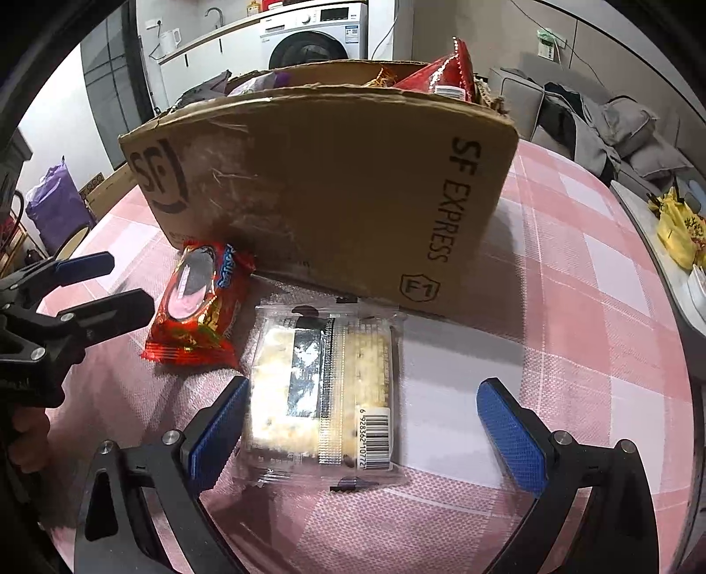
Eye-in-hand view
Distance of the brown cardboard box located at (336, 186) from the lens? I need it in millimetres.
Roughly 89 mm.
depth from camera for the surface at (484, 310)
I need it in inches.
Roughly 6 in.
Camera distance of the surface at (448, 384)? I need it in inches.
Roughly 5 in.
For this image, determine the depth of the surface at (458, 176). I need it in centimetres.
Roughly 7 cm.
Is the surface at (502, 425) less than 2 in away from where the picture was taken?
No.
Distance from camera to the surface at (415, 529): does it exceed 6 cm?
Yes.
